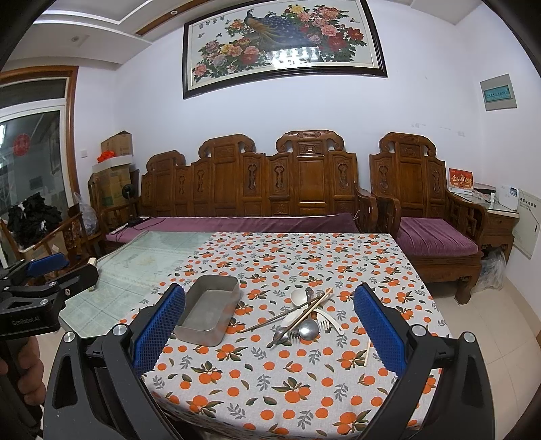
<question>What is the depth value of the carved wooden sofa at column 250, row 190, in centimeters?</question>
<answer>164.5 cm.</answer>
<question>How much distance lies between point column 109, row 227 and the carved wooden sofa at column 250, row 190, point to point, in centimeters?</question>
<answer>145.6 cm.</answer>
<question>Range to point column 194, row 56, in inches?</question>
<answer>55.2 in.</answer>
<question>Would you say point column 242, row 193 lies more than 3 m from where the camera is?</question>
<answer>No.</answer>
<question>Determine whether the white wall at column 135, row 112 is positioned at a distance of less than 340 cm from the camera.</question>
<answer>Yes.</answer>
